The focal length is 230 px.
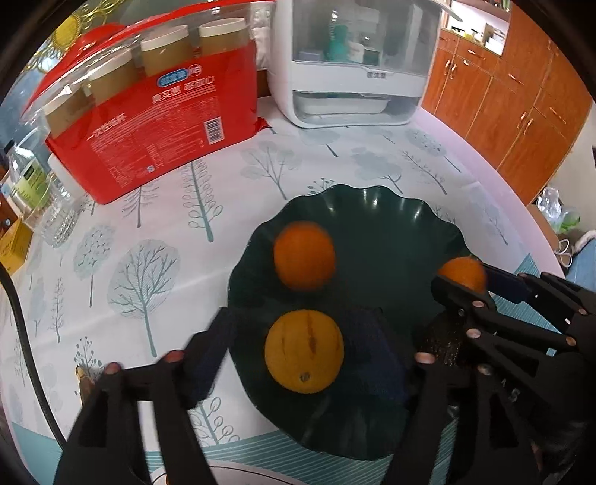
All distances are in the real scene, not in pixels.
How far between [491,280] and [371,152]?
0.785 feet

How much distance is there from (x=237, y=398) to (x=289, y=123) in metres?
0.37

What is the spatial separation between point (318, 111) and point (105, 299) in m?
0.38

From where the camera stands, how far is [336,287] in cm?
18.9

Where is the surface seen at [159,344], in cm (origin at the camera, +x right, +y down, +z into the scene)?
(-12.3, 8.2, 16.7)

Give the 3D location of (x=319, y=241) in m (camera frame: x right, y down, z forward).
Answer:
(0.016, -0.008, 0.159)

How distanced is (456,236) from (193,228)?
278 mm

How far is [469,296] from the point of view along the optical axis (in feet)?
0.35

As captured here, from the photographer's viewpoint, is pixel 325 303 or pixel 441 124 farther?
pixel 441 124

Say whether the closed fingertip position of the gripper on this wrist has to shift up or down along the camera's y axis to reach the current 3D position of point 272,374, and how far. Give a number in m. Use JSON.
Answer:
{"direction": "down", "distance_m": 0.041}

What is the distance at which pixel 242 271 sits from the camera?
177 millimetres

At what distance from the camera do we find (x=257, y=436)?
0.14 m

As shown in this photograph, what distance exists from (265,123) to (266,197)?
0.556 feet

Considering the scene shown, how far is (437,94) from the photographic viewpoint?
125.3cm

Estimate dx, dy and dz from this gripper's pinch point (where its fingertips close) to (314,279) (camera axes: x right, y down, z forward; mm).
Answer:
(13, -16, 31)

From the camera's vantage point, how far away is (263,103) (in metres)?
0.37

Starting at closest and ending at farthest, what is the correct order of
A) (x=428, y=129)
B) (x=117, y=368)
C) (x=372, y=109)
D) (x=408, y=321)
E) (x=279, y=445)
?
(x=117, y=368) < (x=279, y=445) < (x=408, y=321) < (x=372, y=109) < (x=428, y=129)

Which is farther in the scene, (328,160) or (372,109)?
(372,109)

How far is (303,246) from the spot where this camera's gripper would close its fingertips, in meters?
0.05

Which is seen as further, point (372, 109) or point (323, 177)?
point (372, 109)

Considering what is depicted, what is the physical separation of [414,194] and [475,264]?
15.3 cm

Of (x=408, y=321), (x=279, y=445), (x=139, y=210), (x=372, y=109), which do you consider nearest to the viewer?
(x=279, y=445)

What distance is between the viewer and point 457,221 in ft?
0.78

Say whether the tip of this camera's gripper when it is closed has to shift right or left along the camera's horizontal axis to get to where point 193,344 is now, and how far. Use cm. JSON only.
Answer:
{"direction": "left", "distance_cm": 4.1}

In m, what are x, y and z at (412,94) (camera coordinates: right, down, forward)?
(0.185, -0.254, 0.267)

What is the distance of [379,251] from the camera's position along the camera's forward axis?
0.20 m

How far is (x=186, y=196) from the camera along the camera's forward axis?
0.25m
